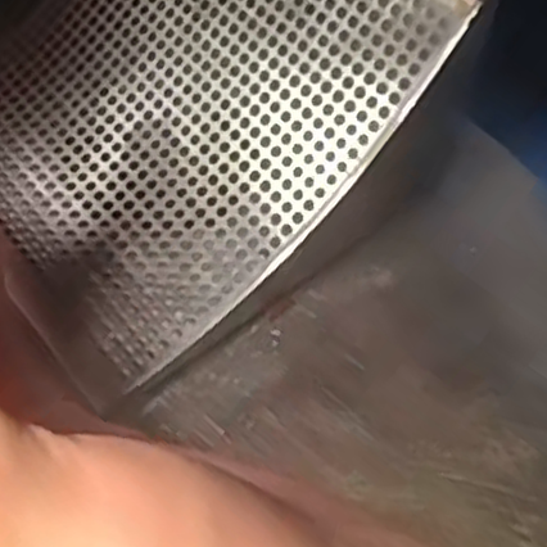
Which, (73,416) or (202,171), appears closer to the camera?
(73,416)

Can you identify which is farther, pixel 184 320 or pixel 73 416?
pixel 184 320

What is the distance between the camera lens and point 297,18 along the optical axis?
194mm

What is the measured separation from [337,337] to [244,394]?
0.02 metres

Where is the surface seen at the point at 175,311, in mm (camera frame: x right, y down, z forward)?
(-20, 8, 190)

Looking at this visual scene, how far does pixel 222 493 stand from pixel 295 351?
8.7 centimetres

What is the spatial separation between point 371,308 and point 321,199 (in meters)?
0.03

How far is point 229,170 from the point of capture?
0.652ft

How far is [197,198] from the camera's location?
0.655 feet

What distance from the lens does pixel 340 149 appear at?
0.617ft

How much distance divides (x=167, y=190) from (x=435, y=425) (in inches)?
2.97

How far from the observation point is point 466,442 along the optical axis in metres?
0.19

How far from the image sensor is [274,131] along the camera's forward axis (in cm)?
19.6

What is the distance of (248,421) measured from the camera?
0.19 metres

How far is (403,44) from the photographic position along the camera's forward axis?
18.0 cm

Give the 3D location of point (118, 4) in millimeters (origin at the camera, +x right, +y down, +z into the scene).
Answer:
(-38, -66, 218)

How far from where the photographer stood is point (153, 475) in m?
0.11

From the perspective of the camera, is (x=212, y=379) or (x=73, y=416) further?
(x=212, y=379)

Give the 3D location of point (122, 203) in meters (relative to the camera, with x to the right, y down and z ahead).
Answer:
(-0.034, -0.016, 0.203)

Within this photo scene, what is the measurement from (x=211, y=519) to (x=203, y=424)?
8.0 centimetres

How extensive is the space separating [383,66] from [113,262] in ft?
0.23
